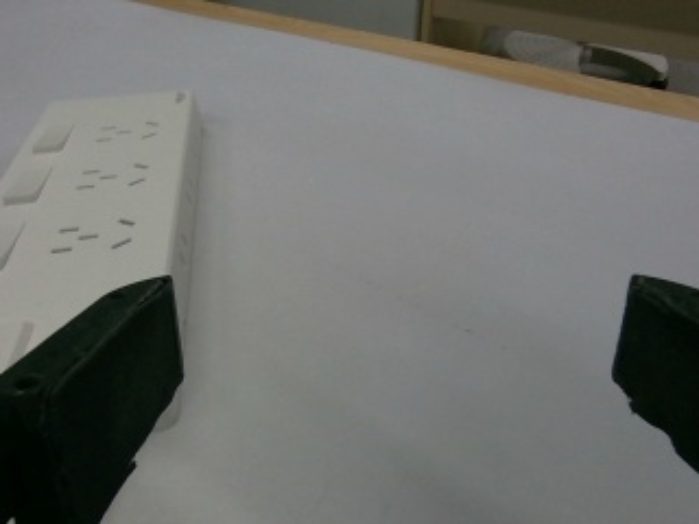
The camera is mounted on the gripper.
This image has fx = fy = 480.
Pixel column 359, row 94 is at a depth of 34 cm.
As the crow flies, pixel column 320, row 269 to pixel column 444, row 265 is 6 cm.
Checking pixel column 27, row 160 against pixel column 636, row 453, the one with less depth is pixel column 636, row 453.
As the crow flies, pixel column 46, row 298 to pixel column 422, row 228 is 16 cm.
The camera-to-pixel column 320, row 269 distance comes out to 21 cm.
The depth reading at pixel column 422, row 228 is 23 cm.
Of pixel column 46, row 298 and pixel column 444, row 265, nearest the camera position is pixel column 46, row 298.
